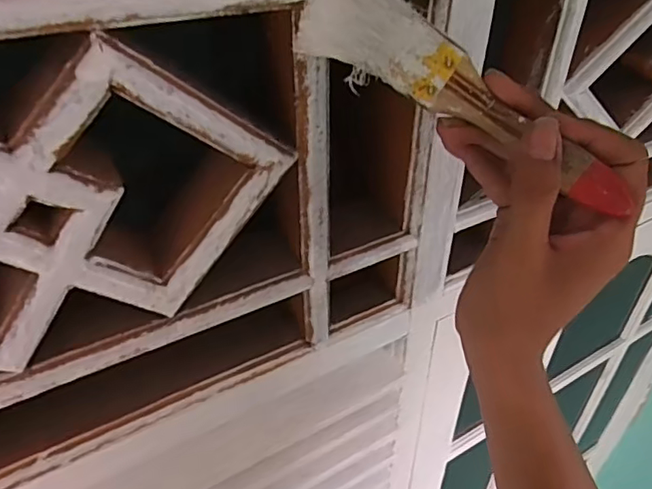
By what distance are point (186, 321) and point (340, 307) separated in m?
0.14

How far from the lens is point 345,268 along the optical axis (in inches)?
14.37

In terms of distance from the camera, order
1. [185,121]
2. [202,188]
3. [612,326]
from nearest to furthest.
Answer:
1. [185,121]
2. [202,188]
3. [612,326]

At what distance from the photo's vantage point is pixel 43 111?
231 millimetres

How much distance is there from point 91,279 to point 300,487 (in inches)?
12.86

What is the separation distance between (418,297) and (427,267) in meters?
0.03

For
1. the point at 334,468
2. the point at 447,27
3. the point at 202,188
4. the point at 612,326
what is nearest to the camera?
the point at 447,27

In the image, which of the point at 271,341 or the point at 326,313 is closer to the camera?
the point at 326,313

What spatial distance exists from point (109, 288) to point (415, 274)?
211 millimetres

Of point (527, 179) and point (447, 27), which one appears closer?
point (527, 179)

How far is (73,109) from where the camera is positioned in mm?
231

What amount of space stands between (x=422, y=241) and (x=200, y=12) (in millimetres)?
218

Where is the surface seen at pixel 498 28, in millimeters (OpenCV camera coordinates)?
(128, -161, 381)

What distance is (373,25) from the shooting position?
242 mm

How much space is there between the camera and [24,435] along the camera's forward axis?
1.250ft

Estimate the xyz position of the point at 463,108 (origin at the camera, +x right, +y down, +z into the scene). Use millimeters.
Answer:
(63, -62, 239)

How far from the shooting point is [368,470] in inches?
22.44

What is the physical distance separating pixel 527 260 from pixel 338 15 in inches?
5.51

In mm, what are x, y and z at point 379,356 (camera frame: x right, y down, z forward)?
(47, 95, 462)

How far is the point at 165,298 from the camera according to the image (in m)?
0.31

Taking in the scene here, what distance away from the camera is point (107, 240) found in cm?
31.1

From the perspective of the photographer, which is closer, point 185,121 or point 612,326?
point 185,121

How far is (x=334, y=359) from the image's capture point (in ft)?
1.44
